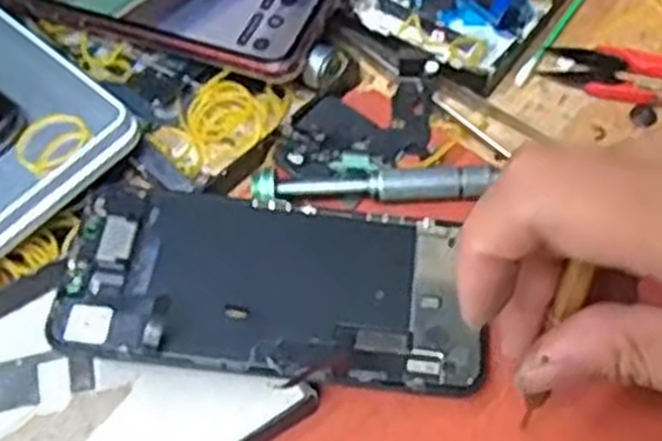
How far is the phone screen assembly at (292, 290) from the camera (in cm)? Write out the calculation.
Edges: (56, 292), (483, 346)
True span ≈ 15.1 cm
Span in pixels = √((483 − 56)² + (346 − 292)²) = 430 px
Focal length ≈ 920 px
Distance from the camera = focal length × true span ÷ span in pixels = 920 × 15.1 ÷ 430 = 32.3 cm
